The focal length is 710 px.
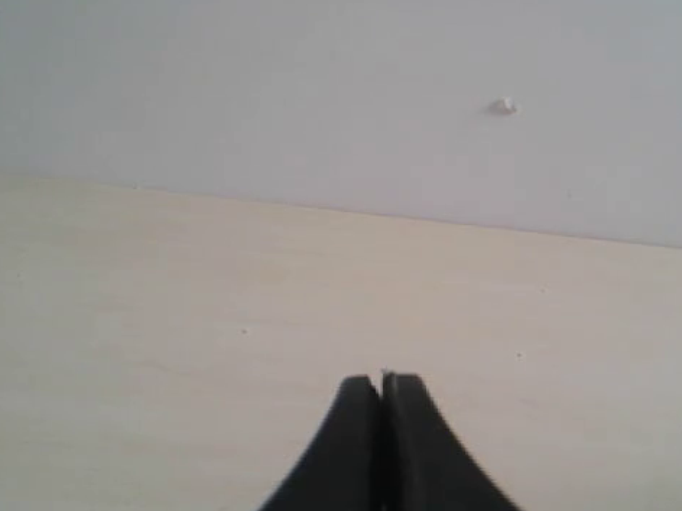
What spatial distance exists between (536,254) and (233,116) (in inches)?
12.62

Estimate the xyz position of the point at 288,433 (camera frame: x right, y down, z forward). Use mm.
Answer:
(-32, 108, 437)

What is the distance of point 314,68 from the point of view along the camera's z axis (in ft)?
2.110

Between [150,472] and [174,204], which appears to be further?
[174,204]

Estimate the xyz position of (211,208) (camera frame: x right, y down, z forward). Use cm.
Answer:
(-12.7, -4.6, 70.6)

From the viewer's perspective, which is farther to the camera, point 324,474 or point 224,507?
point 224,507

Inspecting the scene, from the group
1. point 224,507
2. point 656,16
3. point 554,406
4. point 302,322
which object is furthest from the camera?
point 656,16

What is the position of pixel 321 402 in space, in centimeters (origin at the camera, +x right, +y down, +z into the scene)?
(-1.2, 9.5, 46.5)

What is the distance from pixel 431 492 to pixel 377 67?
1.946ft

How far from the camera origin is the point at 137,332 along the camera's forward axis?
51.5 centimetres

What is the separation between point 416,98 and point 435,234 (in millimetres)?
137

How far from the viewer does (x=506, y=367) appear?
51.8 centimetres

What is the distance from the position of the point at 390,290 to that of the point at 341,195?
15.4cm

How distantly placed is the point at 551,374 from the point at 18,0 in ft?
1.768

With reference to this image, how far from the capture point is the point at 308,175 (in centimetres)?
70.5

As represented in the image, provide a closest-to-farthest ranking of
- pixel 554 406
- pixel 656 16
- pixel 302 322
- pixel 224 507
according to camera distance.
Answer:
pixel 224 507 → pixel 554 406 → pixel 302 322 → pixel 656 16

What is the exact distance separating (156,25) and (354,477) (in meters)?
0.613

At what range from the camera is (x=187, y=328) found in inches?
20.64

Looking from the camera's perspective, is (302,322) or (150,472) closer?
(150,472)

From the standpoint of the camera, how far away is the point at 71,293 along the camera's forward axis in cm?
55.2

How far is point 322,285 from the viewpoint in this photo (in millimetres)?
598

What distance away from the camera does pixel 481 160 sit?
0.687 metres

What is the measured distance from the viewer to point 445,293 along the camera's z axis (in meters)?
0.603
